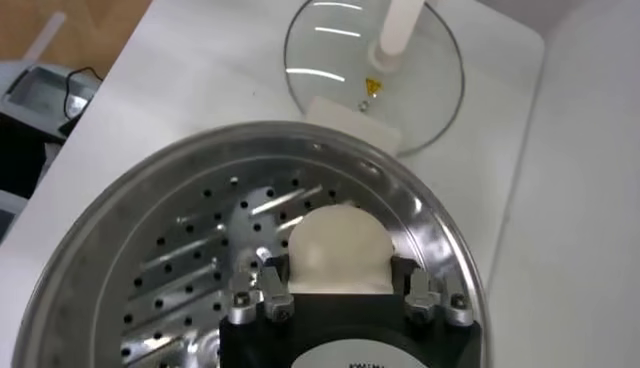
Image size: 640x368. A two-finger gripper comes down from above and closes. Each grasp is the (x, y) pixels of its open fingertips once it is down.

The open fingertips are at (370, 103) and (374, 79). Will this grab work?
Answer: Yes

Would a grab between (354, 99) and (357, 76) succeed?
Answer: No

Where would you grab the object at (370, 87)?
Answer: [[358, 85], [385, 95]]

